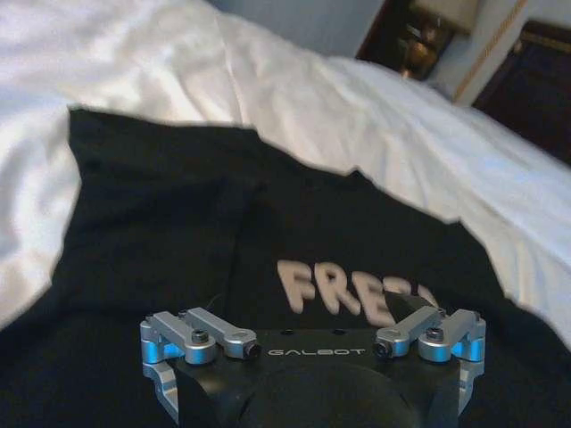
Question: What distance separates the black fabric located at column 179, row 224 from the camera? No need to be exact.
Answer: 26 centimeters

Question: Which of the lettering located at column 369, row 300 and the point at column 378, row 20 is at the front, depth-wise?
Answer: The lettering located at column 369, row 300

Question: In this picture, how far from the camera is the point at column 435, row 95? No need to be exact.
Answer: 135 centimeters

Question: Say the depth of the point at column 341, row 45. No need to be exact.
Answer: 349 centimeters

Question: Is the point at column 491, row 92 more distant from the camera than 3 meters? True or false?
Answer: False

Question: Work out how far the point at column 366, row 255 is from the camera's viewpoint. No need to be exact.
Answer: 36 centimeters

